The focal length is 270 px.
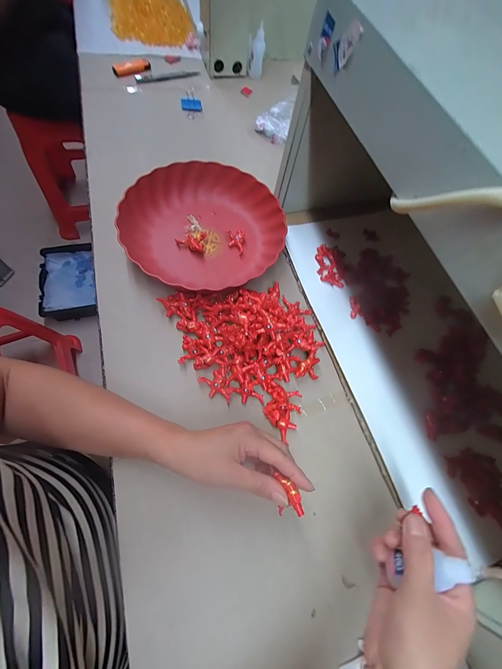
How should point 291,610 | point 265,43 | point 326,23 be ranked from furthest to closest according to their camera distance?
1. point 265,43
2. point 291,610
3. point 326,23

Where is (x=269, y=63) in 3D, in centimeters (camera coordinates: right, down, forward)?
(4.4, -64.3, 64.9)

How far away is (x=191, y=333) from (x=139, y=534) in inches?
9.46

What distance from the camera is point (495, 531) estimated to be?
322 millimetres

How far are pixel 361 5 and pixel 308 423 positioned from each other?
1.340ft

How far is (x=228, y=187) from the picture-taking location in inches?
18.98

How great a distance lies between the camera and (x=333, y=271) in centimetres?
43.4

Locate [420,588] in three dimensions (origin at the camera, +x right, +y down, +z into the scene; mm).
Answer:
(132, 198, 213)

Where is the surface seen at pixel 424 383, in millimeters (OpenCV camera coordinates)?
(242, 68, 382)

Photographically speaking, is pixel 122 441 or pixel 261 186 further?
pixel 261 186

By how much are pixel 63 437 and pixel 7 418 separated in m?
0.059

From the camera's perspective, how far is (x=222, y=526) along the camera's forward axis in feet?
1.036

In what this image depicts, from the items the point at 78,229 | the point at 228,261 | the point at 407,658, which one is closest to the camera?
the point at 407,658

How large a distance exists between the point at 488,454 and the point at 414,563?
0.749 feet

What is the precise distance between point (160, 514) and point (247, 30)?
2.894 ft

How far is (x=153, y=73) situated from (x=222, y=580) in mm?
961

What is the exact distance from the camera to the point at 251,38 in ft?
1.927

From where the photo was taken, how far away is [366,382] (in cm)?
37.8

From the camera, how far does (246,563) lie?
0.306 m

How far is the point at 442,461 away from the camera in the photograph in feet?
1.132

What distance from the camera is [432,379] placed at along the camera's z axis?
1.263 ft

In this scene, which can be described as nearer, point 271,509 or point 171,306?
point 271,509

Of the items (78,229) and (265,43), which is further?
(78,229)
